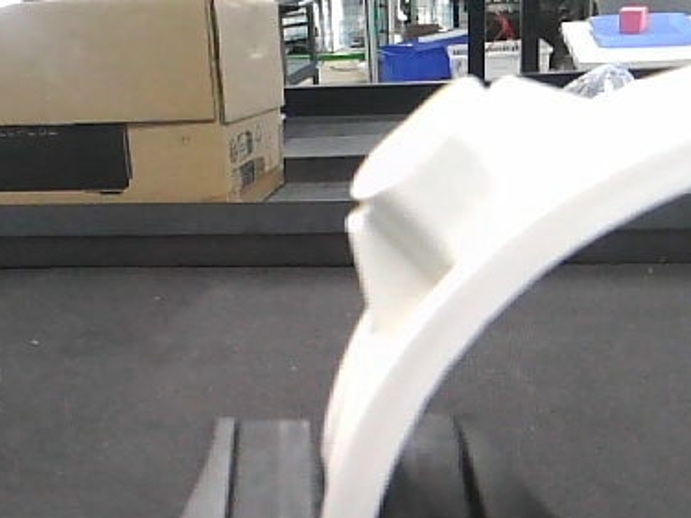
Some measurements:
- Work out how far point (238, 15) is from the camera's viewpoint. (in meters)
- roughly 0.989 m
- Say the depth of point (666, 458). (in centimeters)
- roughly 63.3 cm
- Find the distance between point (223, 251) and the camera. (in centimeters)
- roughly 98.4 cm
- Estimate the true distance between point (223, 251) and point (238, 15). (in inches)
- roughly 10.2 in
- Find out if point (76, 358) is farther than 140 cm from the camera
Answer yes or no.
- no
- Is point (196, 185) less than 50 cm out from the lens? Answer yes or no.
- no
